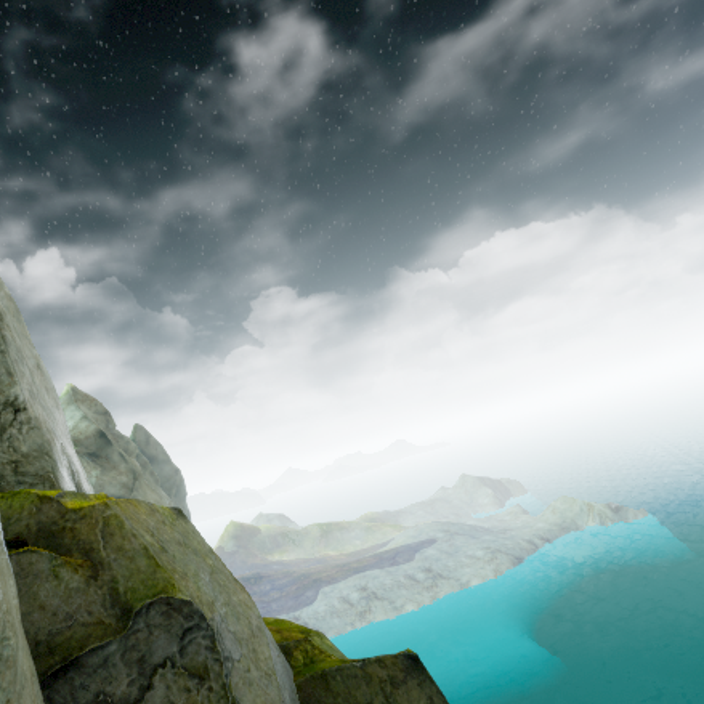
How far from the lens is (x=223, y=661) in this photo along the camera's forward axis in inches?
308

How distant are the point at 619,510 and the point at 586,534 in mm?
4988

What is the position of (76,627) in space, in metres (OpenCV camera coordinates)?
(-4.06, 4.07, 6.73)

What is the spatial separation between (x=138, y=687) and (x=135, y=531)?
8.08 feet

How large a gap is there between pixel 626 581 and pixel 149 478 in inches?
2220

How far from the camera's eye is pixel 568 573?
5724cm

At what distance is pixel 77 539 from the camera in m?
7.87

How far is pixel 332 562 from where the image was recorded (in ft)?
218

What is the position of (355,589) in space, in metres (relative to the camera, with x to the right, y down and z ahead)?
(0.25, 25.01, 51.17)

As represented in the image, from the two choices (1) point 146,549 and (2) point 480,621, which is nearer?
(1) point 146,549

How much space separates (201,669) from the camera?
297 inches

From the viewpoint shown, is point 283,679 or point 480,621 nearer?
point 283,679

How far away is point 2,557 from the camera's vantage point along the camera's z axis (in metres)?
4.77

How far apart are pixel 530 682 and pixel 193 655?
1536 inches

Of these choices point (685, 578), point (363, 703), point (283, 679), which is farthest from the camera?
point (685, 578)

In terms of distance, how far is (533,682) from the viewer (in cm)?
3721

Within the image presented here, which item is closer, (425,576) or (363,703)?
(363,703)

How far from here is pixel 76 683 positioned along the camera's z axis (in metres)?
6.33

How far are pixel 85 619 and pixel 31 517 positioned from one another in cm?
220

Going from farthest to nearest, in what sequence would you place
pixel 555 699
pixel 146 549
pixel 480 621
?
pixel 480 621, pixel 555 699, pixel 146 549

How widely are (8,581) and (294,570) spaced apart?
216ft

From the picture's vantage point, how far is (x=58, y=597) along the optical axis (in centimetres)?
685

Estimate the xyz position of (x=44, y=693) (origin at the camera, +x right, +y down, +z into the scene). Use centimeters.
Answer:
(-412, 458, 598)
